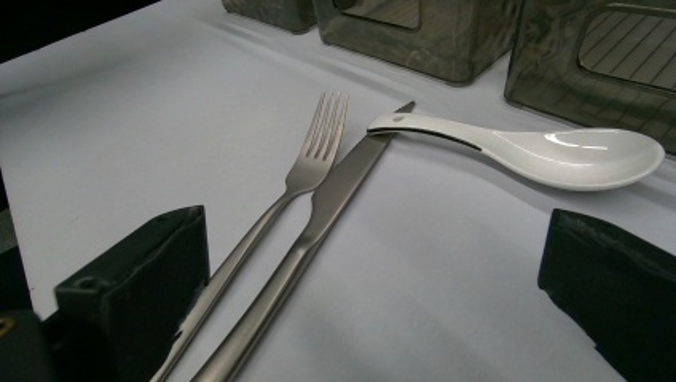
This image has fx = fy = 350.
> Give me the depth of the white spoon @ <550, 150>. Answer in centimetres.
16.5 centimetres
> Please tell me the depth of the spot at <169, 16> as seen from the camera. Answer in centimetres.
44.6 centimetres
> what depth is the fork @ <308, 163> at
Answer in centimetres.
20.2 centimetres
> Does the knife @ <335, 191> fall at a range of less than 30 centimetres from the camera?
yes
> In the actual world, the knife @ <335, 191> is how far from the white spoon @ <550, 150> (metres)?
0.106 metres
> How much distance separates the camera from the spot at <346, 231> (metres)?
0.167 metres
